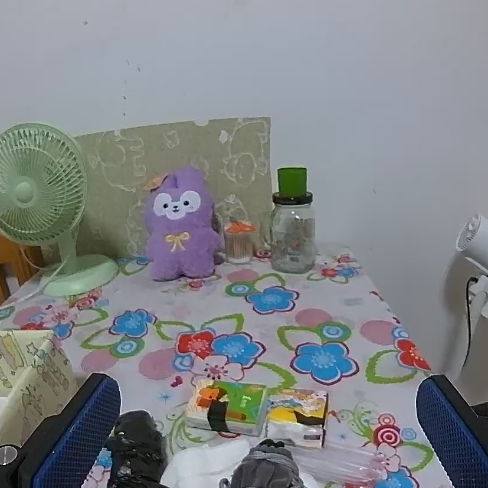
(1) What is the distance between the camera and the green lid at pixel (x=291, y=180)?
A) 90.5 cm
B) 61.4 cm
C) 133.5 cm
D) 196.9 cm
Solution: B) 61.4 cm
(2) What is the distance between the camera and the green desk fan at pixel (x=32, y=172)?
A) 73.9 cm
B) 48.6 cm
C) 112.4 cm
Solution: B) 48.6 cm
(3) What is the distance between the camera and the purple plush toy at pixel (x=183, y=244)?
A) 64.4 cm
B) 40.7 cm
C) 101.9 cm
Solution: A) 64.4 cm
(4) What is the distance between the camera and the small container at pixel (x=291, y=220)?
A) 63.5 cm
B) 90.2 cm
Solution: A) 63.5 cm
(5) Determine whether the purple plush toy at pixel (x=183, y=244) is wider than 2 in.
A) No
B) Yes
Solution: B) Yes
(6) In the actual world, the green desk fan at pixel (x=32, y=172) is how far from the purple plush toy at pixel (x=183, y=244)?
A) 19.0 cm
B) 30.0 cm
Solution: B) 30.0 cm
